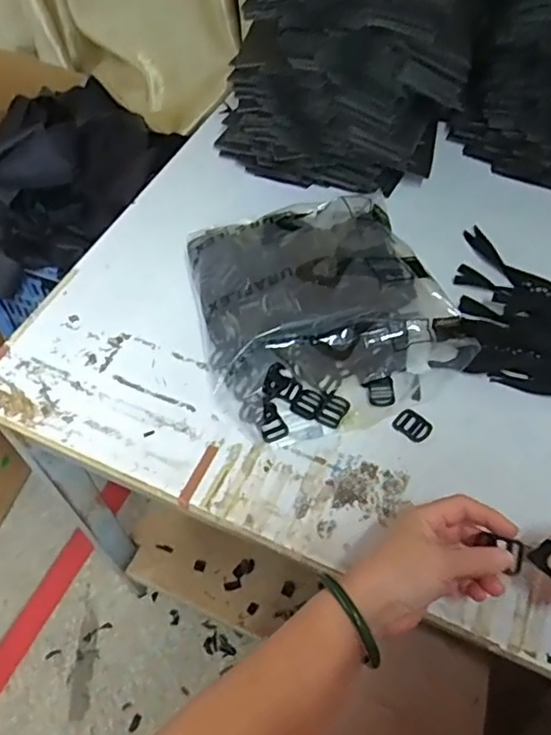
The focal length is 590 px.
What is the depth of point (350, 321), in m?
0.608
